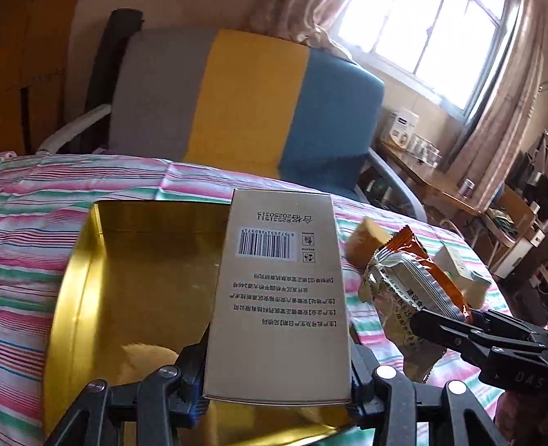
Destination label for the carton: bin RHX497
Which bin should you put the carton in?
The carton should go in bin RHX497.

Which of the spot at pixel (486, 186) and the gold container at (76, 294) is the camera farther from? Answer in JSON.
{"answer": "spot at pixel (486, 186)"}

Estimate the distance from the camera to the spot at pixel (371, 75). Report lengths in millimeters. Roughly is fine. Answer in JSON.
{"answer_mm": 889}

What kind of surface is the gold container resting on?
It is resting on a surface covered with a colourful striped cloth.

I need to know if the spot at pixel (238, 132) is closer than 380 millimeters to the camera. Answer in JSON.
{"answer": false}

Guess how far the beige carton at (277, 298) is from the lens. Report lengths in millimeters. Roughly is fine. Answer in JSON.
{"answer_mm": 93}

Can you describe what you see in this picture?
A black gripper holds a beige carton with a barcode over a gold container on a striped cloth, while another black gripper on the right holds a shiny silver and orange packet, with a chair and a bright window behind.

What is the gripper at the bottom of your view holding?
It is holding a beige carton with printed text and a barcode.

